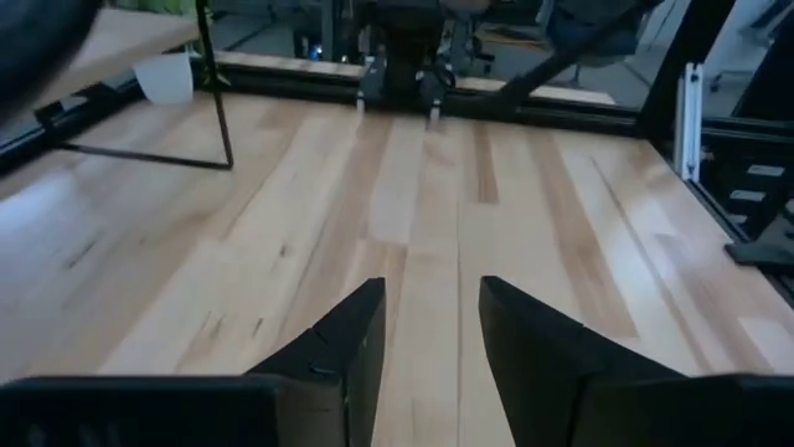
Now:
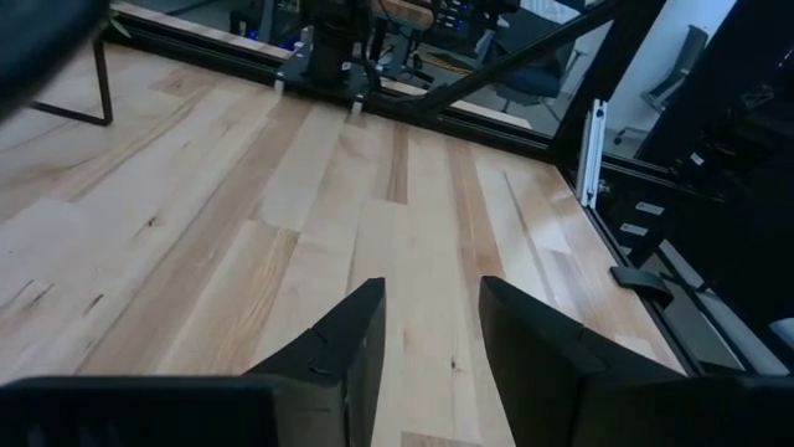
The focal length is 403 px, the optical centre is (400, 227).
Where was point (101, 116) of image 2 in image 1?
[225, 161]
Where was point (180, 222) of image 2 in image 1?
[306, 249]
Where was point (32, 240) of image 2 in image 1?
[202, 277]
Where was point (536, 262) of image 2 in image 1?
[639, 248]
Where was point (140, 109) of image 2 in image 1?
[251, 149]
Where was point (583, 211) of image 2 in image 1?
[685, 186]
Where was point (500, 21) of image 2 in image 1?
out of view
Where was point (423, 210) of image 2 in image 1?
[516, 208]
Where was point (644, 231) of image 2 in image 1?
[760, 196]
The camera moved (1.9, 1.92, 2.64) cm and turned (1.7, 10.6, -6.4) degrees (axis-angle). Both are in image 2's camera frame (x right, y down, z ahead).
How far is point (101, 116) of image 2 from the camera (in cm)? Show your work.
Same point in image 1: (225, 161)
Lens distortion: small
Without the rotation = (225, 161) rotated by (-1.7, -10.6, 6.4) degrees = (138, 142)
Disparity in x = 138 - 101 = 37 px
Pixels from centre = 138 - 400 = -262 px
Depth = (focal length * move right - pixels from centre * move ahead) / disparity = (403 * 1.9 - (-262) * 2.64) / 37 = (765.7 - (-691.68)) / 37 = 1457.38 / 37 = 39.4 cm
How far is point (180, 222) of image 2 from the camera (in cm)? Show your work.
Same point in image 1: (306, 249)
Lens distortion: small
Without the rotation = (306, 249) rotated by (-1.7, -10.6, 6.4) degrees = (220, 247)
Disparity in x = 220 - 180 = 40 px
Pixels from centre = 220 - 400 = -180 px
Depth = (focal length * move right - pixels from centre * move ahead) / disparity = (403 * 1.9 - (-180) * 2.64) / 40 = (765.7 - (-475.2)) / 40 = 1240.9 / 40 = 31.0 cm
